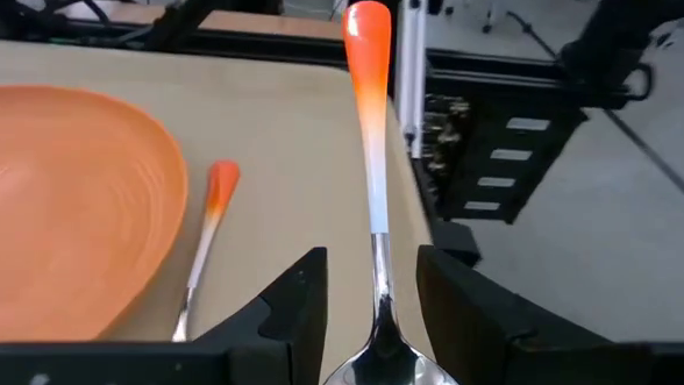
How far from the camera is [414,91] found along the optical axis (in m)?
0.305

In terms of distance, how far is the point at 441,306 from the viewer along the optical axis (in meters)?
0.084

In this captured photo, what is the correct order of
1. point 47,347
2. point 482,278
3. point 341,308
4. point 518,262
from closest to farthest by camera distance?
1. point 47,347
2. point 482,278
3. point 341,308
4. point 518,262

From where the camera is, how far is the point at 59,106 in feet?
0.840

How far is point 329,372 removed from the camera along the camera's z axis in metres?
0.180

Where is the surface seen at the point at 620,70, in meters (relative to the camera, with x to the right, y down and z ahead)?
(0.308, -0.135, 0.422)

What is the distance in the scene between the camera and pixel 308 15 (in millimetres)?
514

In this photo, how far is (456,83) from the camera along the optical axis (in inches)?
15.52

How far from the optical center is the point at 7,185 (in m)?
0.228

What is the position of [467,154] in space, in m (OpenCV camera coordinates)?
(0.149, -0.045, 0.453)

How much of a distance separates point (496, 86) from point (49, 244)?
1.328 ft

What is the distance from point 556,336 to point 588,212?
167.2cm

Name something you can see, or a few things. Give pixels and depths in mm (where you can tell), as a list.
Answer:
- fork [211,222]: 235 mm
- tray [285,141]: 303 mm
- plate [54,199]: 224 mm
- spoon [369,128]

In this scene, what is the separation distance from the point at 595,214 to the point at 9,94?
1.702 meters

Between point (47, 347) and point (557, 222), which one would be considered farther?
point (557, 222)

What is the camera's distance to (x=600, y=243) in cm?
134.0

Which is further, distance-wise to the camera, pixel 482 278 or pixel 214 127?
pixel 214 127
